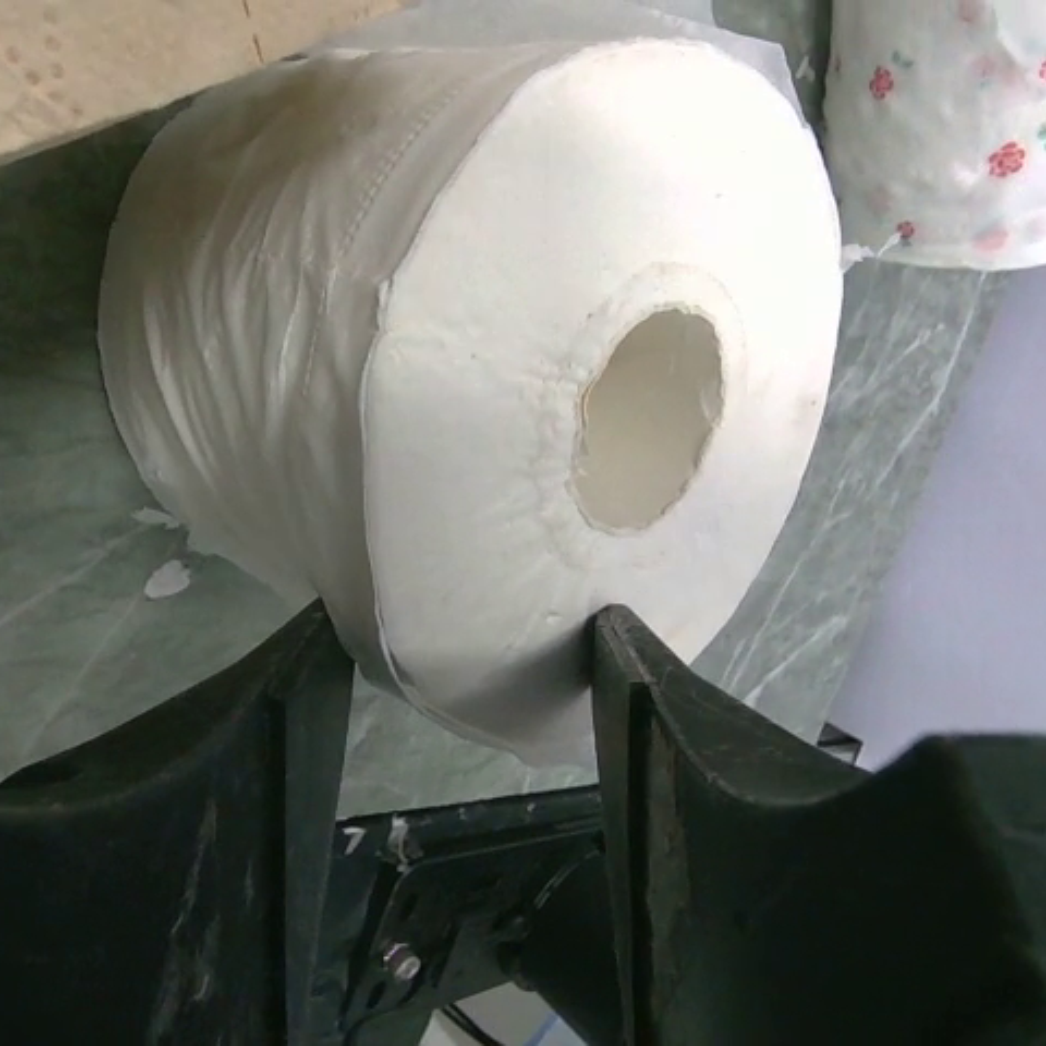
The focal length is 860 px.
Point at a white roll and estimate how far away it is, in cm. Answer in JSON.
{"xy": [406, 371], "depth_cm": 10.3}
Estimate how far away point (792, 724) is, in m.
0.483
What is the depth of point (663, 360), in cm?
14.1
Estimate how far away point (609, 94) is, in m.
0.107
